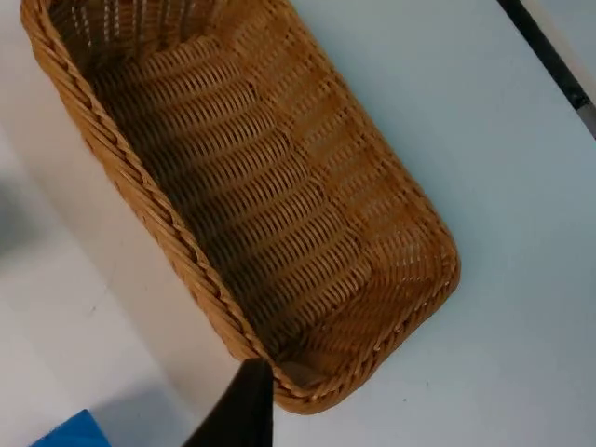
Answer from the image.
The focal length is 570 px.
**I'm trying to tell which is farther from the camera, the blue cube at (70,433) or point (361,37).**
Point (361,37).

**how far away is the blue cube at (70,433) from point (206,91)
Use m.**
0.278 metres.

**Compared to point (360,354), how much farther from the lens is point (206,91) in m?**
0.108 metres.

**In this picture, how far from the camera is point (60,74) in m?**
0.330 metres.

**Camera distance of the basket at (252,196) in m?**
0.432 metres.

**From point (200,326), how far is point (360,354) in m?**
0.107 metres.

